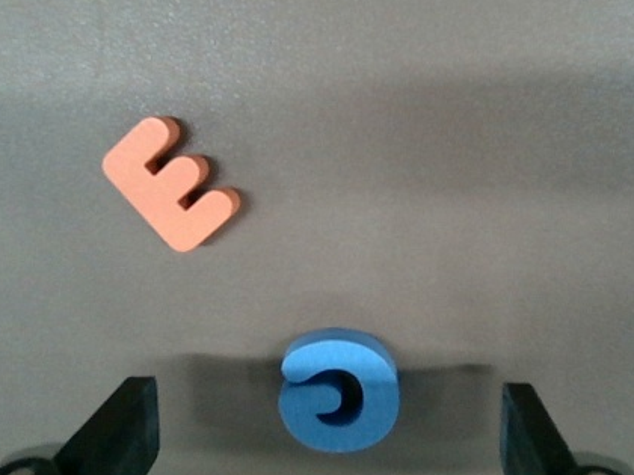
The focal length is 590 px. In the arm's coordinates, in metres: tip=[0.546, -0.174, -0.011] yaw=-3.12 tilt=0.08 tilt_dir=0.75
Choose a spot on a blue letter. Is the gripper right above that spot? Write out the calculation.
Blue letter: at (340, 389)
Going straight down, the gripper lands at: (330, 409)
Gap right in the picture ≈ 0.004 m
Gap up in the picture ≈ 0.011 m
Picture right, in the arm's axes = (cos(yaw), sin(yaw)) = (cos(-3.12), sin(-3.12)) = (-1.000, -0.022)
Picture up, in the arm's axes = (-sin(yaw), cos(yaw)) = (0.022, -1.000)
Move = gap right * picture right + gap up * picture up = 0.004 * (-1.000, -0.022) + 0.011 * (0.022, -1.000) = (-0.004, -0.011) m
Target = tip + move = (0.546, -0.174) + (-0.004, -0.011) = (0.542, -0.185) m
Distance to move = sqrt((-0.004)^2 + (-0.011)^2) = 0.012 m
Lined up (within 0.02 m)? 0.012 < 0.02, so yes
